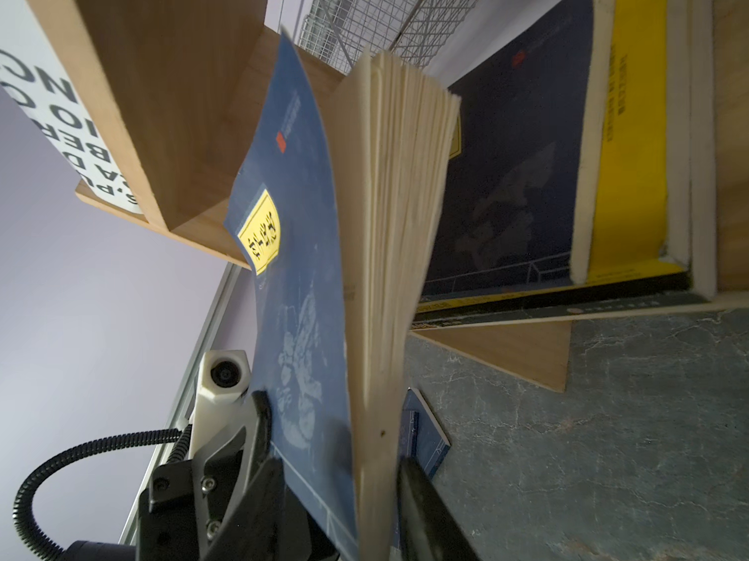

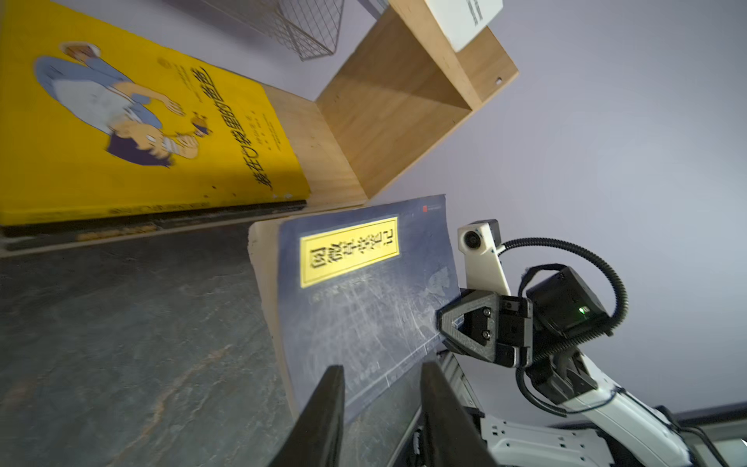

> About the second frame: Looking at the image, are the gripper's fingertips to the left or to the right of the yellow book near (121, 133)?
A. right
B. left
A.
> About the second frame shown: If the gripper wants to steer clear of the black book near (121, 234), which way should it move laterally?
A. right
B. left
A.
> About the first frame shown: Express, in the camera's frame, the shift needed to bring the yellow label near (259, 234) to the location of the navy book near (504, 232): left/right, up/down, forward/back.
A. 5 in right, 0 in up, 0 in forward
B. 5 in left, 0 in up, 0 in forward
A.
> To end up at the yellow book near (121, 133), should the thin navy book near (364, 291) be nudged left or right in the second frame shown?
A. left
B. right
A.
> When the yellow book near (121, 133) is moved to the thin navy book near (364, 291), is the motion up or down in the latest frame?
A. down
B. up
A.
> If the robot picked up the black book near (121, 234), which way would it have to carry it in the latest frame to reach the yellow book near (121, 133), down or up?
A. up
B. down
A.
